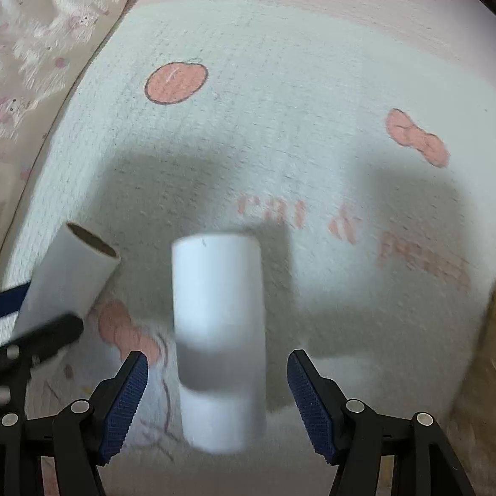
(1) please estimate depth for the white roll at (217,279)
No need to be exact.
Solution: Seen from the camera, the white roll at (217,279) lies at a depth of 11 cm.
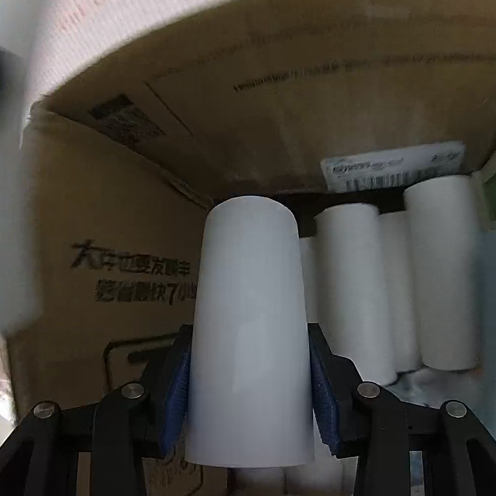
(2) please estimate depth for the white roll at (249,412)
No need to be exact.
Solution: Seen from the camera, the white roll at (249,412) lies at a depth of 8 cm.
